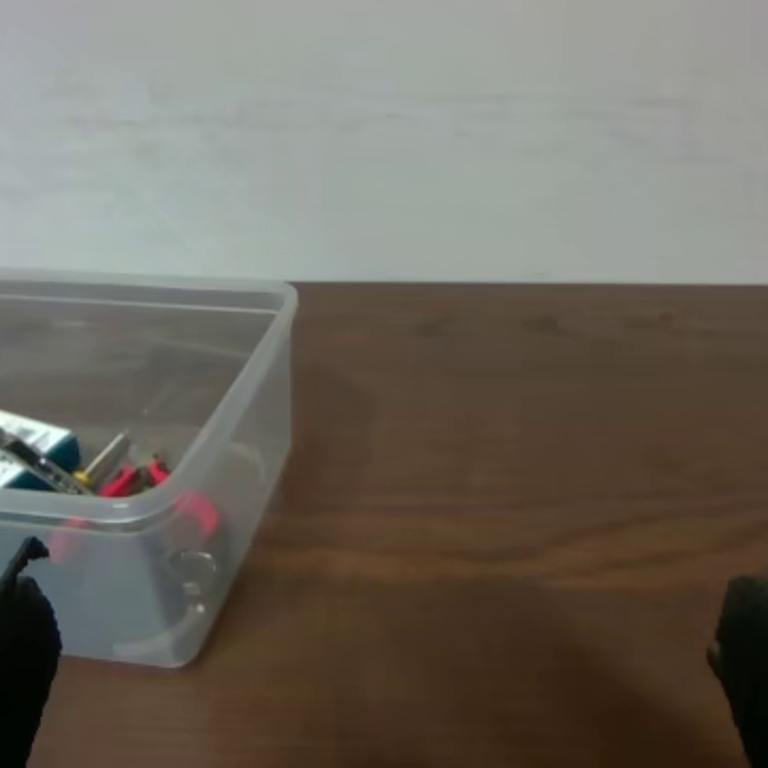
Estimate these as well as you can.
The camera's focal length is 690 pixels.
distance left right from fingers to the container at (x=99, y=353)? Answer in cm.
I'd say 16.9 cm to the left.
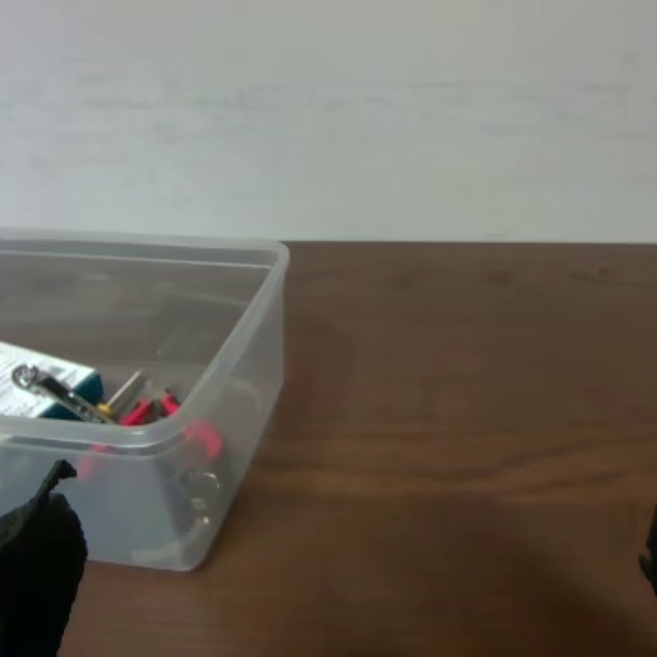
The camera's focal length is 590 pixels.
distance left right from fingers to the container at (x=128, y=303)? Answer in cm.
I'd say 16.2 cm to the left.
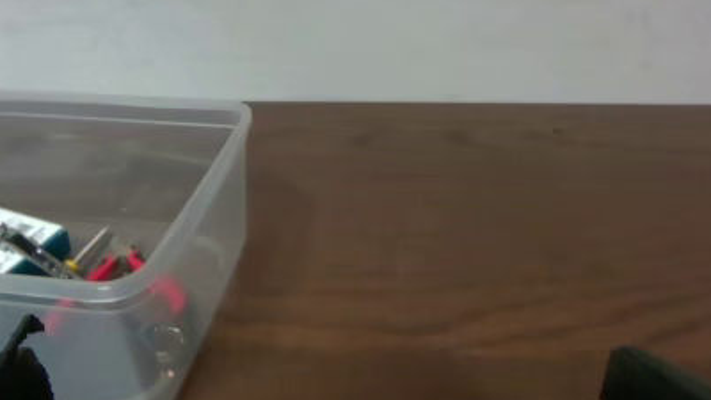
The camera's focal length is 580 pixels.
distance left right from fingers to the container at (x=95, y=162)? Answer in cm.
I'd say 16.2 cm to the left.
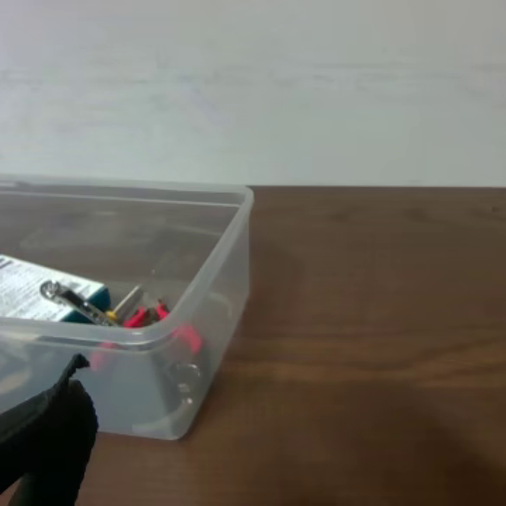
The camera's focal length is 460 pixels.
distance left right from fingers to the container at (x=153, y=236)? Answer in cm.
I'd say 14.0 cm to the left.
